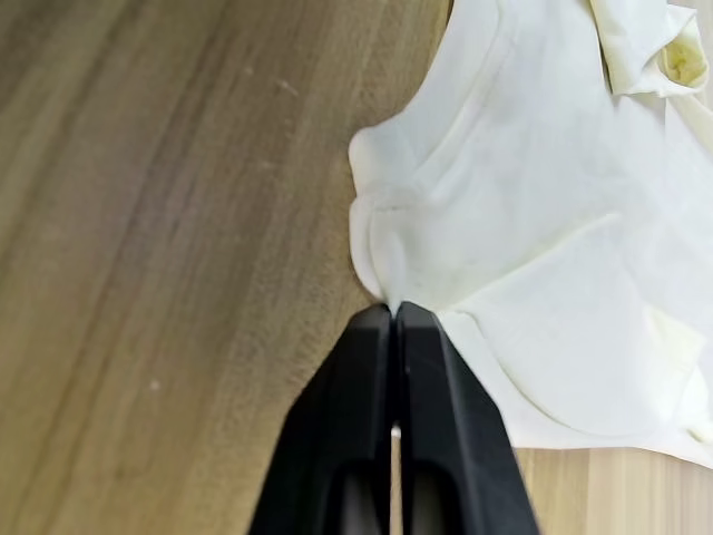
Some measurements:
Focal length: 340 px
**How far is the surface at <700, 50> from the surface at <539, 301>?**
Roughly 9.3 inches.

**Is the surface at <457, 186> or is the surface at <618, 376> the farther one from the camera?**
The surface at <618, 376>.

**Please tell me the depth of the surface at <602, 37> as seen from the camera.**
Roughly 7.8 inches.

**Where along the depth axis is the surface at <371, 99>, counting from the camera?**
Roughly 5.2 inches.

